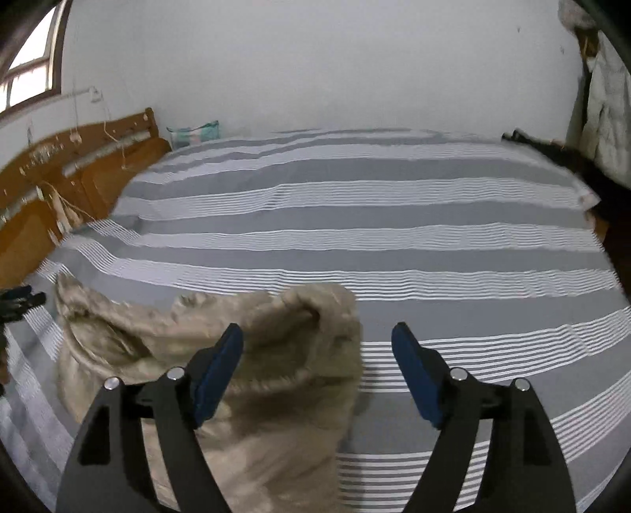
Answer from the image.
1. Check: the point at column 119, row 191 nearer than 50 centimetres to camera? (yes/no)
no
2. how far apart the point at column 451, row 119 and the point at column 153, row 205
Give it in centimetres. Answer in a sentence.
The point at column 451, row 119 and the point at column 153, row 205 sit about 157.9 centimetres from each other.
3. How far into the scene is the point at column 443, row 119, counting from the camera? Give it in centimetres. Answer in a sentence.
Relative to the camera, the point at column 443, row 119 sits at a depth of 105.8 centimetres.
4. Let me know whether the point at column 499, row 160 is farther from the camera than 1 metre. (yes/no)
no
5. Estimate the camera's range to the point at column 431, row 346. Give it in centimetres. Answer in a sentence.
The range from the camera to the point at column 431, row 346 is 31.7 centimetres.
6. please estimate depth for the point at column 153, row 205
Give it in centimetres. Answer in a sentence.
Measured from the camera, the point at column 153, row 205 is 86.8 centimetres away.
